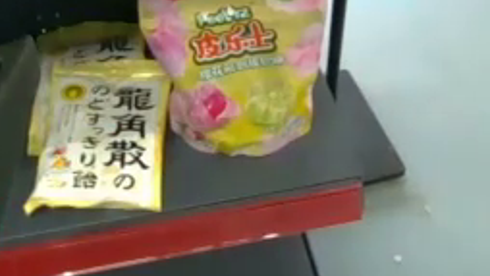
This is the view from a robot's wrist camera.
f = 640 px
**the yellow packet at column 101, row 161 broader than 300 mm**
no

